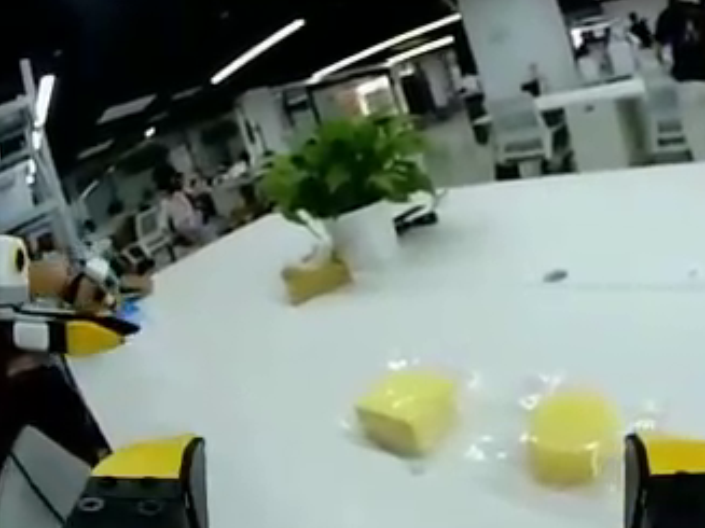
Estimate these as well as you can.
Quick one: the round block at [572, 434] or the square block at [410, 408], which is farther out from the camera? the square block
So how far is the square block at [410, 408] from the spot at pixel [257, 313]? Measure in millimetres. roughly 595 mm
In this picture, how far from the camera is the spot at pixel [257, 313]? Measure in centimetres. roughly 96.0 cm
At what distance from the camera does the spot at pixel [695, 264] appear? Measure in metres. roughly 0.500 m
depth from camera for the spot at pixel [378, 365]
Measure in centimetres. roughly 59.8 cm
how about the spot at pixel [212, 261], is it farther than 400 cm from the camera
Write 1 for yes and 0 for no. 0
